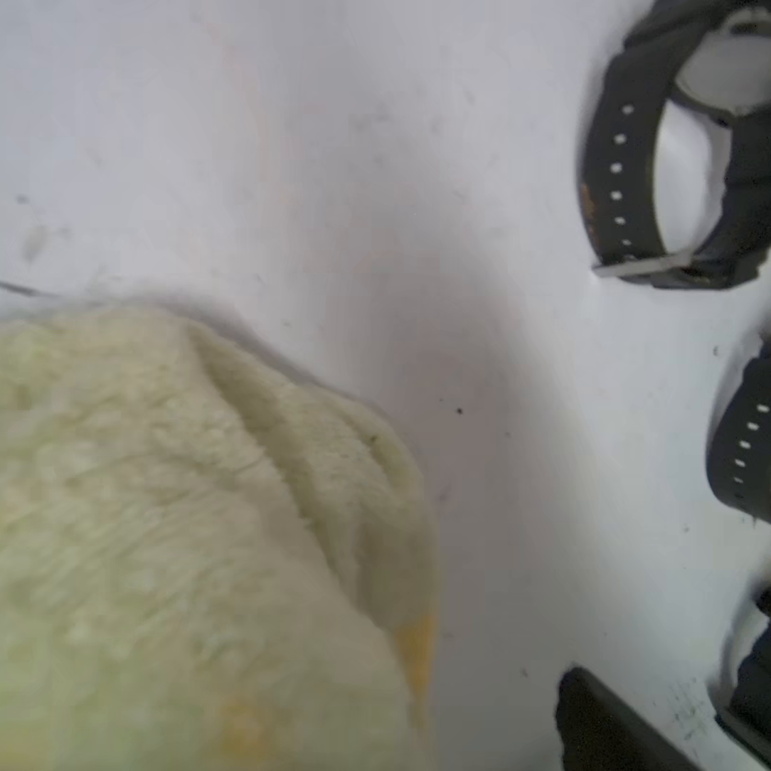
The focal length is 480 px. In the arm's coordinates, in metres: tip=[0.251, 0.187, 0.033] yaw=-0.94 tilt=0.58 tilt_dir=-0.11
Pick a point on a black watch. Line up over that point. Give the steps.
Black watch: pixel (759, 63)
Spot straight below the gripper: (286, 642)
Gap right in the image ≈ 0.129 m
Gap up in the image ≈ 0.144 m
Image right, in the arm's axes = (cos(yaw), sin(yaw)) = (cos(-0.94), sin(-0.94)) = (0.590, -0.808)
Image up, in the arm's axes = (-sin(yaw), cos(yaw)) = (0.808, 0.590)
Move = gap right × image right + gap up × image up = 0.129 × (0.590, -0.808) + 0.144 × (0.808, 0.590) = (0.192, -0.019) m
Target = tip + move = (0.251, 0.187) + (0.192, -0.019) = (0.443, 0.168) m
Distance to move = √(0.192² + (-0.019)²) = 0.193 m
Lined up already (within 0.02 m)? 0.193 ≥ 0.02, so no
